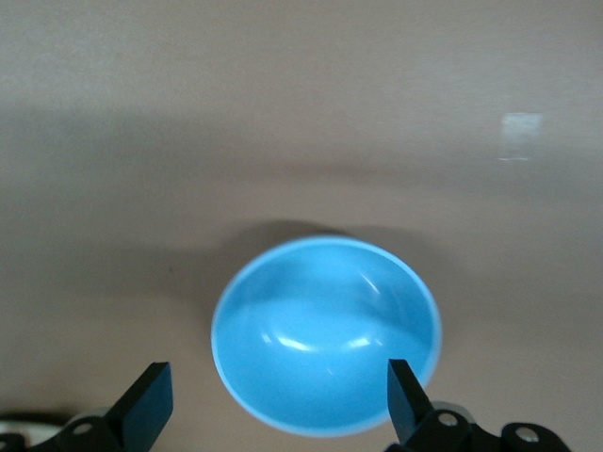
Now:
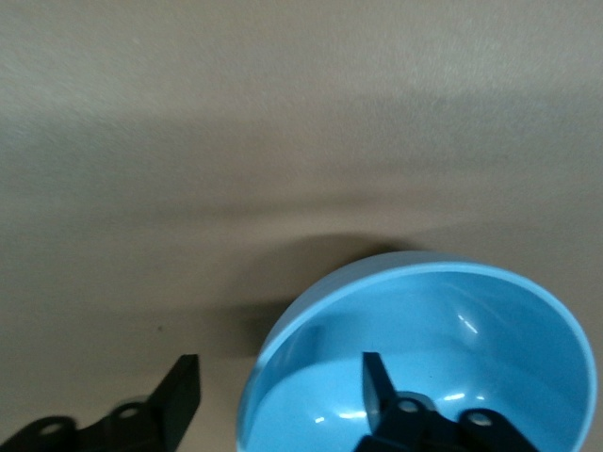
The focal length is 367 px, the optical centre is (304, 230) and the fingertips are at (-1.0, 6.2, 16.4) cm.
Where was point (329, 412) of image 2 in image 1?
[274, 337]
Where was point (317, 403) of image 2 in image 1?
[267, 329]
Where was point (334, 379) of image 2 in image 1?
[281, 313]
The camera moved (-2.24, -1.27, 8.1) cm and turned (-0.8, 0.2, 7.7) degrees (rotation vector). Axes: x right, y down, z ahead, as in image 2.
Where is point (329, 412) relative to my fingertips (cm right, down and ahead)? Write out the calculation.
Same point in image 1: (274, 337)
Lens distortion: small
Without the rotation = (274, 337) rotated by (0.8, -0.2, -7.7) degrees = (287, 335)
Shift in y = 335 − 412 = -77 px
Pixels from centre = 335 − 230 = 105 px
Depth = (focal length × move down − pixels from centre × move ahead) ÷ shift = (367 × (-1.27) − 105 × 8.1) ÷ (-77) = (-466.09 − 850.5) ÷ (-77) = -1316.59 ÷ (-77) = 17.1 cm
Right of the camera = (x − centre x) × depth ÷ focal length = (329 − 304) × 17.1 ÷ 367 = 1.2 cm
Down from the camera = (y − centre y) × depth ÷ focal length = (412 − 230) × 17.1 ÷ 367 = 8.5 cm
Offset = (right, down, depth) − fingertips = (1.2, 8.5, 17.1) − (-1.0, 6.2, 16.4) = (2.2, 2.3, 0.7) cm
Would the fingertips close on that exact spot? no
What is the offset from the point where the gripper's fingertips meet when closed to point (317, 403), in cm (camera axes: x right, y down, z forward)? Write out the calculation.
Same point in image 1: (267, 329)
Lens distortion: small
Without the rotation = (267, 329) rotated by (0.8, -0.2, -7.7) degrees = (279, 328)
Shift in y = 328 − 403 = -75 px
Pixels from centre = 328 − 230 = 98 px
Depth = (focal length × move down − pixels from centre × move ahead) ÷ shift = (367 × (-1.27) − 98 × 8.1) ÷ (-75) = (-466.09 − 793.8) ÷ (-75) = -1259.89 ÷ (-75) = 16.8 cm
Right of the camera = (x − centre x) × depth ÷ focal length = (317 − 304) × 16.8 ÷ 367 = 0.6 cm
Down from the camera = (y − centre y) × depth ÷ focal length = (403 − 230) × 16.8 ÷ 367 = 7.9 cm
Offset = (right, down, depth) − fingertips = (0.6, 7.9, 16.8) − (-1.0, 6.2, 16.4) = (1.6, 1.7, 0.4) cm
Would the fingertips close on that exact spot? no
